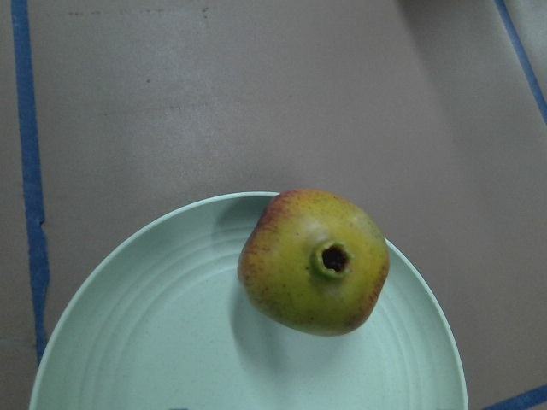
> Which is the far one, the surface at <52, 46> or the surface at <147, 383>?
The surface at <52, 46>.
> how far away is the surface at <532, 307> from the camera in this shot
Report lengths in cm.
28.3 cm.
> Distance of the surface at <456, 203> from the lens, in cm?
29.3 cm.
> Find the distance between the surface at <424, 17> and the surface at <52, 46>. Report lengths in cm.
28.9 cm.
